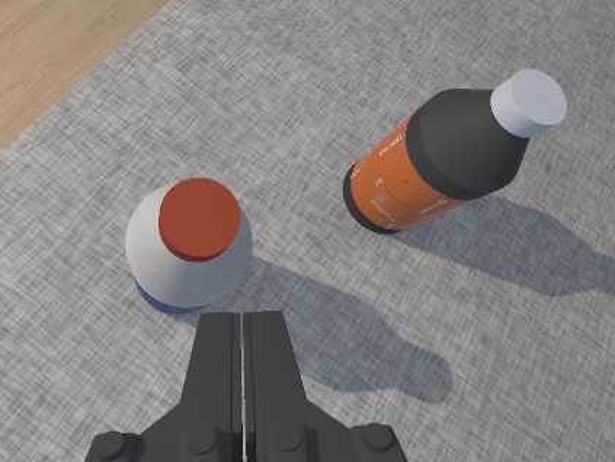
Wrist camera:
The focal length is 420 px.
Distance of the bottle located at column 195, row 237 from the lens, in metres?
0.148 metres.
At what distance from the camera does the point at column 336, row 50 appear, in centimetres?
37.0 centimetres.
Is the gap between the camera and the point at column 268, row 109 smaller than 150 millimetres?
No.
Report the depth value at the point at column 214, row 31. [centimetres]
33.3 centimetres.
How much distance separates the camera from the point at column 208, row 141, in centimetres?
30.9 centimetres.
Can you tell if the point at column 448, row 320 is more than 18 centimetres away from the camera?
Yes.
